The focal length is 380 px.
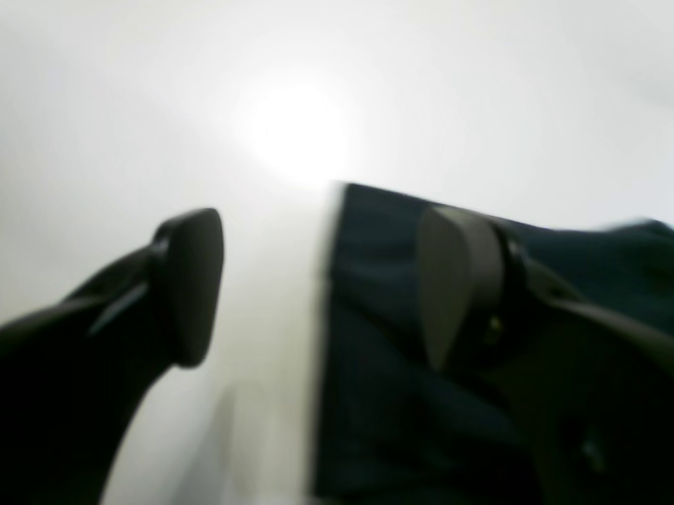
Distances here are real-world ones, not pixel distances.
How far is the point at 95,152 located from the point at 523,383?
0.737ft

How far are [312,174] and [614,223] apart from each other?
169 millimetres

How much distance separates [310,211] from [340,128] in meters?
0.053

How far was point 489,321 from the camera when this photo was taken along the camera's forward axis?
7.8 cm

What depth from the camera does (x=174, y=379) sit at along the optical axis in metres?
0.177

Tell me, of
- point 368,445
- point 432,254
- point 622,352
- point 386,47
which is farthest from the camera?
point 386,47

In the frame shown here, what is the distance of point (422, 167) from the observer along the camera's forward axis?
8.46 inches

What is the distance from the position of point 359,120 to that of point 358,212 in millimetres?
56

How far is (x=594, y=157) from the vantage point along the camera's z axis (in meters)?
0.225

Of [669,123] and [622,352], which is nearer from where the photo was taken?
[622,352]

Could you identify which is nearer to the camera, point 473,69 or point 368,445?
point 368,445

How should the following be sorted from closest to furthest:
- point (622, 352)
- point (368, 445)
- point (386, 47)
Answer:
point (622, 352)
point (368, 445)
point (386, 47)

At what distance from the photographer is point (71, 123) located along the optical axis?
205mm

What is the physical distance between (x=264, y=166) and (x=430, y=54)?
125mm

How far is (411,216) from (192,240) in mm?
138

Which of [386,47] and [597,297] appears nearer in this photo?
[597,297]

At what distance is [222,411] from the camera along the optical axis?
0.572 ft

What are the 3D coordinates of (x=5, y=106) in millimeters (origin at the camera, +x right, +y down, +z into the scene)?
(-184, -81, 205)

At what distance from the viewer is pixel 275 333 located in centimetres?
18.5

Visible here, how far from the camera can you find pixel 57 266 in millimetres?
185

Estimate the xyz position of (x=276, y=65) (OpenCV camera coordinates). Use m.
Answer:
(-0.036, -0.110, 0.225)

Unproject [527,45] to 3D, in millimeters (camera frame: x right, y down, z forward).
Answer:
(119, -130, 243)

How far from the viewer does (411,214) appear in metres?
0.205
